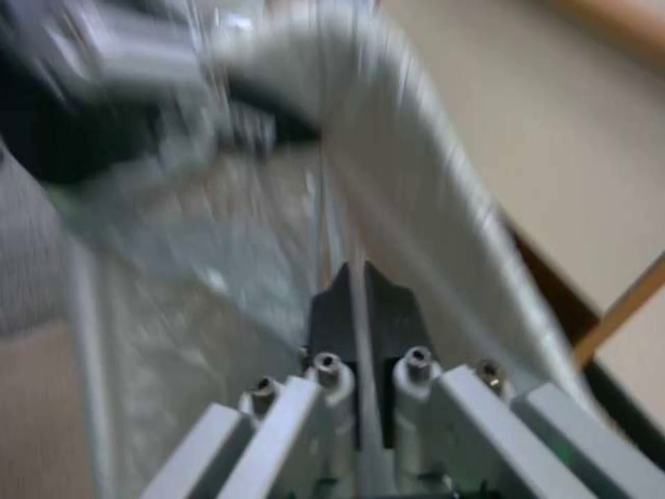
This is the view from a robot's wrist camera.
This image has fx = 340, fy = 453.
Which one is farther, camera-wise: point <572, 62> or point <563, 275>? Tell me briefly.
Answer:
Point <563, 275> is the more distant one.
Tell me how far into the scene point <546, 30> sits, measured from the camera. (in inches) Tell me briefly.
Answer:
Close to 12.1 in.
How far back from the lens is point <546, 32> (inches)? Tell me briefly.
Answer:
Close to 12.2 in.
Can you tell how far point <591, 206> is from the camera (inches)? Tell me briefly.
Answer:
I'd estimate 12.1 in.
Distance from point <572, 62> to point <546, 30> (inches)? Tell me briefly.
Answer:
Looks like 1.3 in.
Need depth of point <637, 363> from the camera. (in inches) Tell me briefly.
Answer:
The camera is 22.6 in from point <637, 363>.
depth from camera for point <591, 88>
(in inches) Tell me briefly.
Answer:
Its depth is about 11.4 in.
